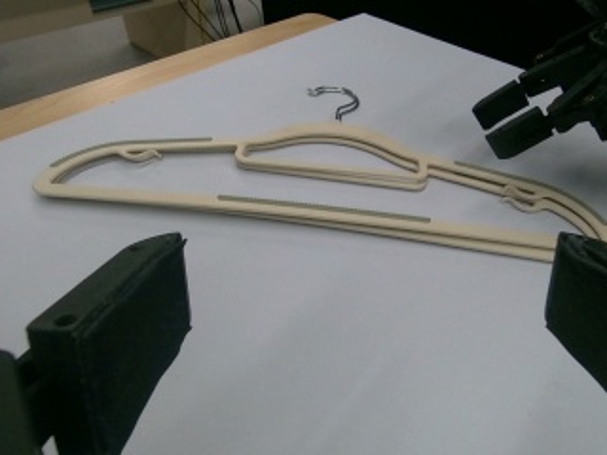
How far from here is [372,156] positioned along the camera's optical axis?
0.353m

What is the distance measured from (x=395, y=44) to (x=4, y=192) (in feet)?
1.493

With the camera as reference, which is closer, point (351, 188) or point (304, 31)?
point (351, 188)

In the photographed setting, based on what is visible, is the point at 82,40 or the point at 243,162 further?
the point at 82,40

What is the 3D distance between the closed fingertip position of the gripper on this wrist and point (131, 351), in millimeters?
62

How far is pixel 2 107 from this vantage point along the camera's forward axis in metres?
1.550

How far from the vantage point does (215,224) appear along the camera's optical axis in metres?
0.290

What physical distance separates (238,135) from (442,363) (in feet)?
0.830

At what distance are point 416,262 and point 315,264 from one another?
0.066 metres

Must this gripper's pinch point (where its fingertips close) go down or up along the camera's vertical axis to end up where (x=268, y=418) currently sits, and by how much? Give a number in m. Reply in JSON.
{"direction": "down", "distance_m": 0.084}

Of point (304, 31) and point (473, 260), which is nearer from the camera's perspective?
point (473, 260)

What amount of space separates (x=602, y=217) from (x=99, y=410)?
1.143 feet

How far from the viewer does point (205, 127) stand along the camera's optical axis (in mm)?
376

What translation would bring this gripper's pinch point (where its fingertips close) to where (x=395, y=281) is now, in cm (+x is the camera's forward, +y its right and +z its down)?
(14.3, 4.2, 2.6)

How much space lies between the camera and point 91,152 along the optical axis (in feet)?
1.094

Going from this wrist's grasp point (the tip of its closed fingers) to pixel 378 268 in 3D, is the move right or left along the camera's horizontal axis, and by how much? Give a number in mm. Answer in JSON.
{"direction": "right", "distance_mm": 33}

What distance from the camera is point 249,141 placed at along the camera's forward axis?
0.350 m

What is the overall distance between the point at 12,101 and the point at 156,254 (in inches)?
74.40

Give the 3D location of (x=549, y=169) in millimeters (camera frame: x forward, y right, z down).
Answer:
(343, 212, -50)

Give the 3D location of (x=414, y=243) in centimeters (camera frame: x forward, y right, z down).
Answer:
(27.9, 7.6, 1.1)

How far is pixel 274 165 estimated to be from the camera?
0.332 meters

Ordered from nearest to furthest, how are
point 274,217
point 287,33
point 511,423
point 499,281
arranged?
point 511,423, point 499,281, point 274,217, point 287,33

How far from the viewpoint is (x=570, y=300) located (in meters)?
0.084

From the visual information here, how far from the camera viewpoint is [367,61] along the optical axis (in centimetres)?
48.8

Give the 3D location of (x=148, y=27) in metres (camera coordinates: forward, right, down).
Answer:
(1.816, -0.669, -0.871)

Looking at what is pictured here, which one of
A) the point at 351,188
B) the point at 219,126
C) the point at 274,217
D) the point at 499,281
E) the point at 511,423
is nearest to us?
the point at 511,423

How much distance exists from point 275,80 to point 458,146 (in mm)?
206
